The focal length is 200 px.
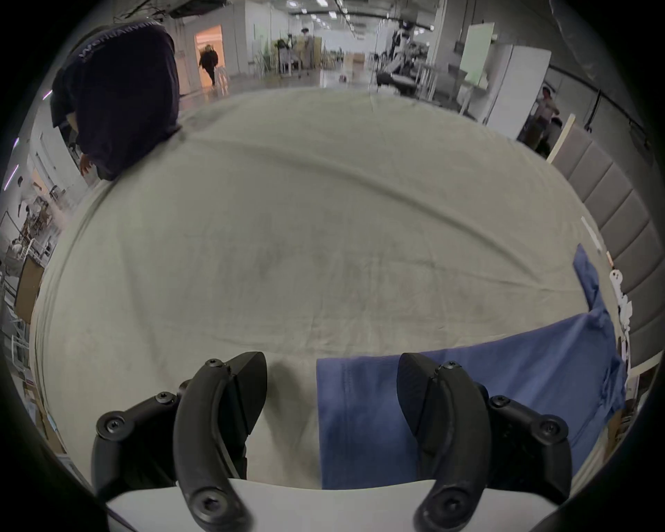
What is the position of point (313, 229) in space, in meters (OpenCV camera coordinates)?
(-0.016, -0.031, 0.163)

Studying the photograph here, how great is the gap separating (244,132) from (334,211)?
10.68 inches

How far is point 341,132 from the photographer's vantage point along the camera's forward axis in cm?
27.4

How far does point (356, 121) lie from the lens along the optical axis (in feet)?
1.012

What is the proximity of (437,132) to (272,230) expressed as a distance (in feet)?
1.403

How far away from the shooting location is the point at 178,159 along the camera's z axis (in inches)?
9.48

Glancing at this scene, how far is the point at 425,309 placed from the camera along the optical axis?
132mm

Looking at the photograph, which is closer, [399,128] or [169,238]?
[169,238]

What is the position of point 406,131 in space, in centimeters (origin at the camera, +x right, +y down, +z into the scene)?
(14.0, -26.0, 30.4)

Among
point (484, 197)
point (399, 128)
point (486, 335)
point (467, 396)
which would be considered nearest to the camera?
point (467, 396)

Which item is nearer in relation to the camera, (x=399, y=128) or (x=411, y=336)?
(x=411, y=336)

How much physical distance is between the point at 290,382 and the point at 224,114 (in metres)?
0.585

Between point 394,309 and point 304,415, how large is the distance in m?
0.091

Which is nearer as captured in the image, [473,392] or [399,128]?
[473,392]

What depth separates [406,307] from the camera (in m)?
0.132

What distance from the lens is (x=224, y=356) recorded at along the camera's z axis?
0.356 ft

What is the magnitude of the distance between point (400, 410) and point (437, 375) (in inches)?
1.86

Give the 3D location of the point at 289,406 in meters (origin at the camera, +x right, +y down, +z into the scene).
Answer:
(-0.026, 0.083, 0.097)

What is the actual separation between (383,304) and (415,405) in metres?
0.071

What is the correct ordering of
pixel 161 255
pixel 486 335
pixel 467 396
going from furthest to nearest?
pixel 161 255 > pixel 486 335 > pixel 467 396

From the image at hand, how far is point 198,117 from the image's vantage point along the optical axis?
384mm

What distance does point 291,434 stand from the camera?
8.8cm

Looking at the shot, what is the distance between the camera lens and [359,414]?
9.5 cm
